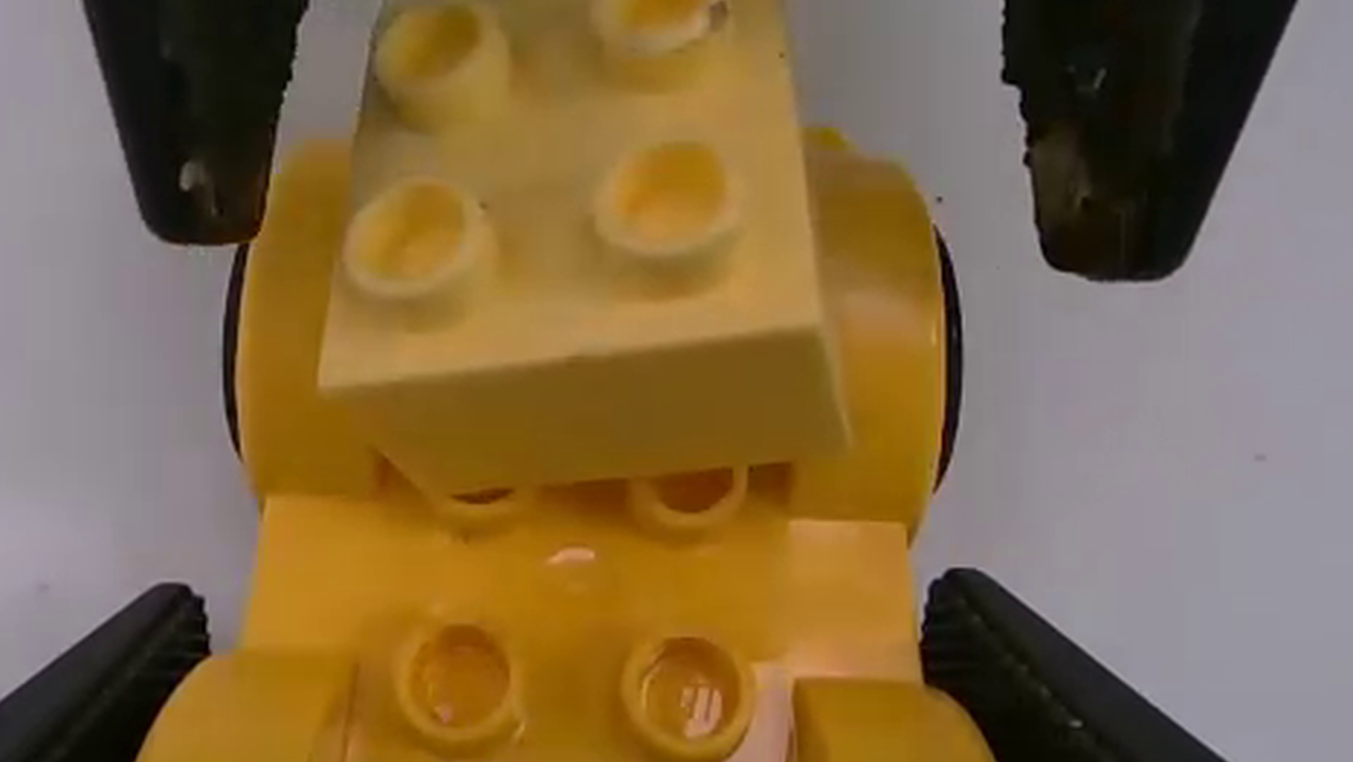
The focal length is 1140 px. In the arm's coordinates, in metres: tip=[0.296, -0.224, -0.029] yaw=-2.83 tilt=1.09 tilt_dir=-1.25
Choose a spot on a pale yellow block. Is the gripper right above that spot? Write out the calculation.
Pale yellow block: at (583, 192)
Spot straight below the gripper: (566, 641)
Gap right in the image: about 0.001 m
Gap up in the image: about 0.020 m
Image right, in the arm's axes = (cos(yaw), sin(yaw)) = (cos(-2.83), sin(-2.83)) = (-0.952, -0.307)
Image up, in the arm's axes = (-sin(yaw), cos(yaw)) = (0.307, -0.952)
Move = gap right * image right + gap up * image up = 0.001 * (-0.952, -0.307) + 0.020 * (0.307, -0.952) = (0.005, -0.019) m
New position = tip + move = (0.296, -0.224) + (0.005, -0.019) = (0.301, -0.243) m
Length of the move = sqrt(0.005^2 + (-0.019)^2) = 0.01965 m
Lined up (within 0.02 m)? 0.01965 < 0.02, so yes
